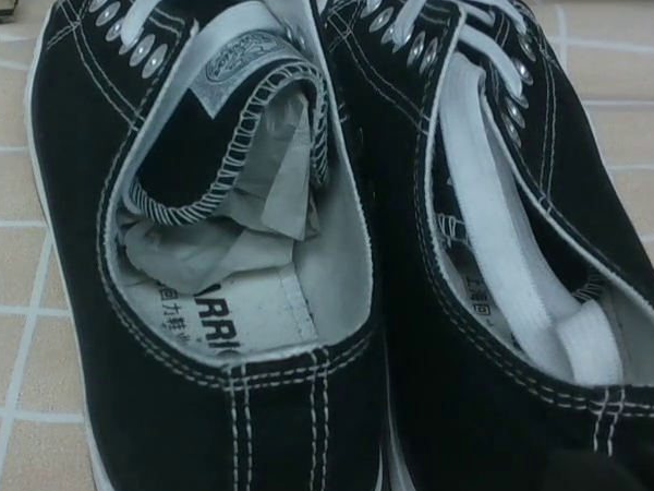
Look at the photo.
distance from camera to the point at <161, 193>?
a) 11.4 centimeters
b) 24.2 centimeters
b)
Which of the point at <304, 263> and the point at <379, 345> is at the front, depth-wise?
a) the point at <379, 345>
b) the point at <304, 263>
a)
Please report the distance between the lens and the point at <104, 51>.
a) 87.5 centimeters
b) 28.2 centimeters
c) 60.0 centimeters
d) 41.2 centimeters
b)
